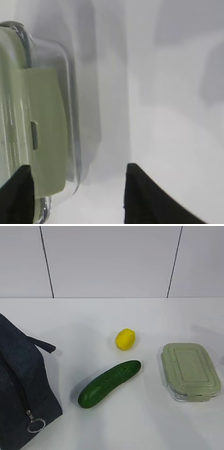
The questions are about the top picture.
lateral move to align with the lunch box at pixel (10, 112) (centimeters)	4.1 to the left
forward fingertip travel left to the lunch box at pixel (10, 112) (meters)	0.068
